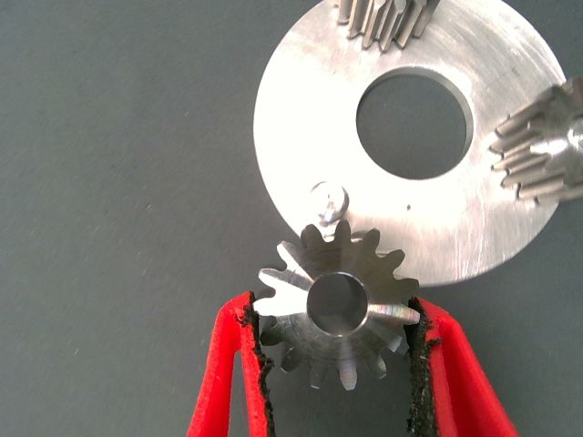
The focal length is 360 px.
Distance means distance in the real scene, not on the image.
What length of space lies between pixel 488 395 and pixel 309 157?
0.348ft

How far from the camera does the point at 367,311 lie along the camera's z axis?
0.081 m

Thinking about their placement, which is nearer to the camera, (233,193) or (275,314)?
(275,314)

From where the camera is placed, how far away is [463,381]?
0.072m

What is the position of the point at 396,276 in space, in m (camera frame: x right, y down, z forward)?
(0.040, 0.022, 0.144)

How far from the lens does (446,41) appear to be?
0.499 feet

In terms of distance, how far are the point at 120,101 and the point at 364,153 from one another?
0.363 feet

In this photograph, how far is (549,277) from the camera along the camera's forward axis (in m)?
0.151

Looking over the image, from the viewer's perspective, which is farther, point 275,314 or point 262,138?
point 262,138

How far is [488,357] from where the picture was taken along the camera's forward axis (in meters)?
0.148

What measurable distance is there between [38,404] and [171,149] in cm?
12.0

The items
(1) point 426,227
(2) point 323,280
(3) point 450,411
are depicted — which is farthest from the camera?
(1) point 426,227

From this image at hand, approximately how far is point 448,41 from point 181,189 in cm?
13.2

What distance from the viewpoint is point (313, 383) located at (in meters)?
0.084

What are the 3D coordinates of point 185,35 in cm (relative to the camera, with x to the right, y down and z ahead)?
(-5.1, -8.5, 16.0)

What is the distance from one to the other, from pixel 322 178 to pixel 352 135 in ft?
0.075

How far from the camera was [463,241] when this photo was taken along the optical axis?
146 millimetres

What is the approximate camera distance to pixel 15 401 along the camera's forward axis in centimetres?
14.6

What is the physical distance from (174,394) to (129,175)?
95mm

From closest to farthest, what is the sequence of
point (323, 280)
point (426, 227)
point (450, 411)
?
1. point (450, 411)
2. point (323, 280)
3. point (426, 227)

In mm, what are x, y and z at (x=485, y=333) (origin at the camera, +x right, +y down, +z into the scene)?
(79, 47, 148)

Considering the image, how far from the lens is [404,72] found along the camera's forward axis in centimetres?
15.5

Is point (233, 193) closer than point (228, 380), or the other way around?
point (228, 380)
